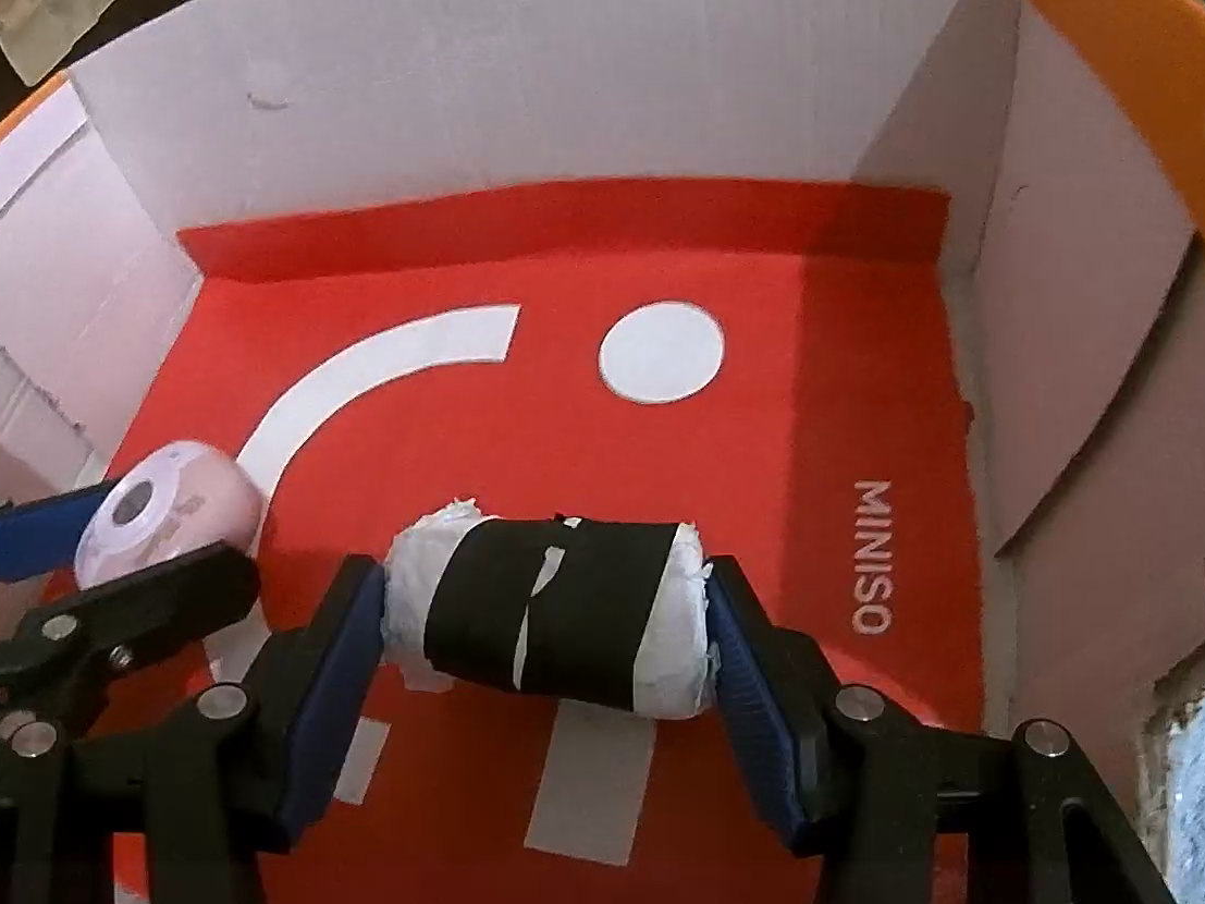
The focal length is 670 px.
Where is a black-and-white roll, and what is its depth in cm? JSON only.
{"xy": [592, 610], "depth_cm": 10.5}
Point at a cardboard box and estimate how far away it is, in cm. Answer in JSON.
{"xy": [1058, 389], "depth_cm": 10.6}
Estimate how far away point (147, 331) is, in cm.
21.3
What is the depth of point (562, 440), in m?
0.182
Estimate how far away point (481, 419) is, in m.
0.193
